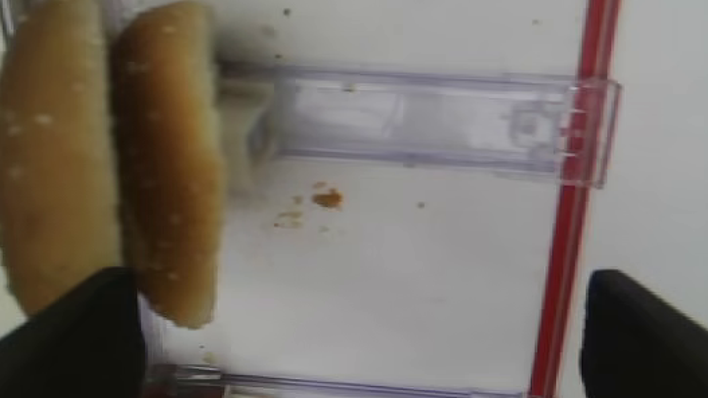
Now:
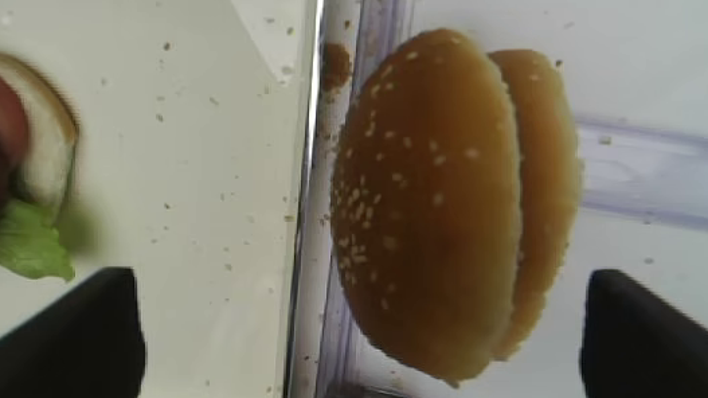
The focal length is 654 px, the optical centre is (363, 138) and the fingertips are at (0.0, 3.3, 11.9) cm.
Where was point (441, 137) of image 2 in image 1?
[19, 105]
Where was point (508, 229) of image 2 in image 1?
[96, 196]
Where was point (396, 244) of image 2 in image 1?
[2, 222]
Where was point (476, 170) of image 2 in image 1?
[51, 137]
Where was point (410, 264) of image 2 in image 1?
[13, 241]
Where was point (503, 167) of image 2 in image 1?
[83, 132]
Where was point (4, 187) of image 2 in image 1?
out of view
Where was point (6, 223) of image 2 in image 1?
out of view
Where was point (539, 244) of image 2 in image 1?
[191, 204]
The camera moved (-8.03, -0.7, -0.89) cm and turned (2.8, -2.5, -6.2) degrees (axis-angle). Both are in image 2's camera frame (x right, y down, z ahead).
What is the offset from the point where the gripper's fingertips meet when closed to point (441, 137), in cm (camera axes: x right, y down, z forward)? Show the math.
Match in image 1: (19, 105)
Lens distortion: small
Without the rotation = (19, 105) rotated by (-2.8, 2.5, 6.2) degrees = (59, 103)
Parallax in x = 59 - 441 = -382 px
Pixels from centre = 59 - 363 = -304 px
Depth = (focal length * move right - pixels from centre * move ahead) / parallax = (654 * (-8.03) - (-304) * (-0.89)) / (-382) = (-5251.62 - 270.56) / (-382) = -5522.18 / (-382) = 14.5 cm
Right of the camera = (x - centre x) * depth / focal length = (441 - 363) * 14.5 / 654 = 1.7 cm
Down from the camera = (y - centre y) * depth / focal length = (137 - 138) * 14.5 / 654 = 0.0 cm
From the fingertips = (right, down, depth) - fingertips = (1.7, 0.0, 14.5) - (0.0, 3.3, 11.9) = (1.7, -3.3, 2.6) cm
If I closed now, would that point be between the fingertips? no
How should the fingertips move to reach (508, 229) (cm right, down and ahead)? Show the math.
Match in image 1: (96, 196)
Lens distortion: small
Without the rotation = (96, 196) rotated by (-2.8, 2.5, 6.2) degrees = (121, 200)
Parallax in x = 121 - 508 = -387 px
Pixels from centre = 121 - 363 = -242 px
Depth = (focal length * move right - pixels from centre * move ahead) / parallax = (654 * (-8.03) - (-242) * (-0.89)) / (-387) = (-5251.62 - 215.38) / (-387) = -5467 / (-387) = 14.1 cm
Right of the camera = (x - centre x) * depth / focal length = (508 - 363) * 14.1 / 654 = 3.1 cm
Down from the camera = (y - centre y) * depth / focal length = (229 - 138) * 14.1 / 654 = 2.0 cm
From the fingertips = (right, down, depth) - fingertips = (3.1, 2.0, 14.1) - (0.0, 3.3, 11.9) = (3.1, -1.3, 2.2) cm
If I closed now, would that point be between the fingertips? no
